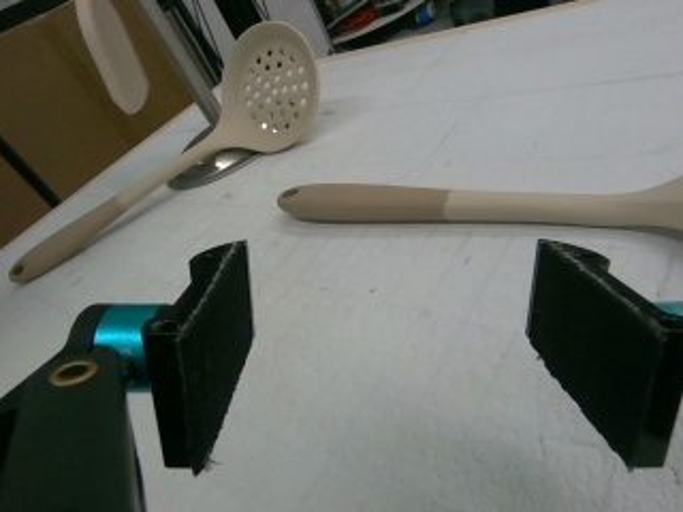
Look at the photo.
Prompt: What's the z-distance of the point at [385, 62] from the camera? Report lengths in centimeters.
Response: 44.2

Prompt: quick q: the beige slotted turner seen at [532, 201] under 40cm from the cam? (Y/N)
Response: Y.

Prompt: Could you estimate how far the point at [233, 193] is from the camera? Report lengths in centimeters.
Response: 36.5

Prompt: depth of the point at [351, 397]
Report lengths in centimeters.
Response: 17.4

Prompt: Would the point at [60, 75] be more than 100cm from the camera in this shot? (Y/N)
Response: Y.

